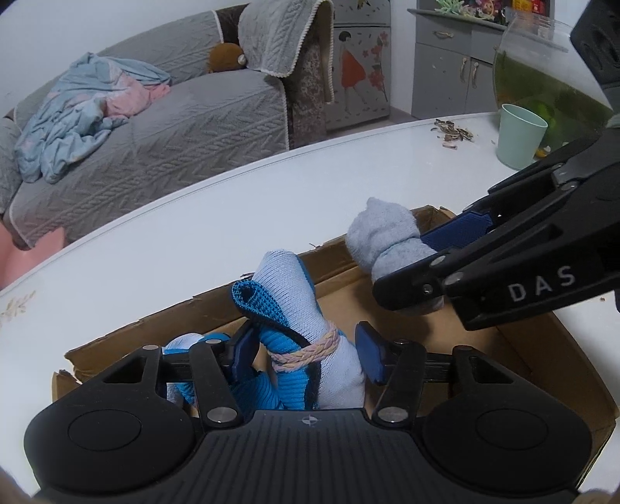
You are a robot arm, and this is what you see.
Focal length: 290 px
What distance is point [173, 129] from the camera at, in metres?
0.822

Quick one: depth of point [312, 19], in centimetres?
74.0

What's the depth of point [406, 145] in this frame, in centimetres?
38.0

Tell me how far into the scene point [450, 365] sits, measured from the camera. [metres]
0.089

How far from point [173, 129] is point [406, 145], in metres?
0.795

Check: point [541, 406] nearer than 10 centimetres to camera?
yes

